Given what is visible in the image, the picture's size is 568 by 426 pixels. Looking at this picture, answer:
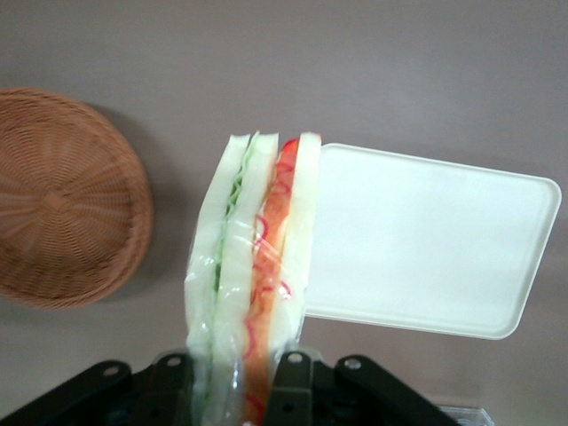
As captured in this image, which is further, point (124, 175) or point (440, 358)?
point (440, 358)

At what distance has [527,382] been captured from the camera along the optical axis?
57.9 centimetres

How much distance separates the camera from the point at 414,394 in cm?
9.6

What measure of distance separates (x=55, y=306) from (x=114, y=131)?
25.9cm

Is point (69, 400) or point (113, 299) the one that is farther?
point (113, 299)

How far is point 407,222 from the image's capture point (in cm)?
51.3

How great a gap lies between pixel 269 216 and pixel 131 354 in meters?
0.526

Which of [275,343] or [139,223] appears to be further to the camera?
[139,223]

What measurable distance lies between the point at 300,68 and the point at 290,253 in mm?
390

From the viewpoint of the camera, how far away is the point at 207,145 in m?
0.487

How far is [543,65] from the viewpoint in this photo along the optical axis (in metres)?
0.470

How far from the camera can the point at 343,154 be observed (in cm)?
49.0

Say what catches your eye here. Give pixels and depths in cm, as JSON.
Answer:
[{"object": "basket", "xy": [62, 196], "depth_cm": 48.4}, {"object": "tray", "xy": [426, 240], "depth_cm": 52.0}]

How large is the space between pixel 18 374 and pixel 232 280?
2.107 feet

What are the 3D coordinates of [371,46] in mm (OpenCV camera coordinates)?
(114, -230, 461)

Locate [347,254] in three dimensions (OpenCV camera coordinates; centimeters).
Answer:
(9.2, 5.6, 52.3)

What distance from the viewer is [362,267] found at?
0.528 m

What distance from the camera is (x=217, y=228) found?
0.146 m
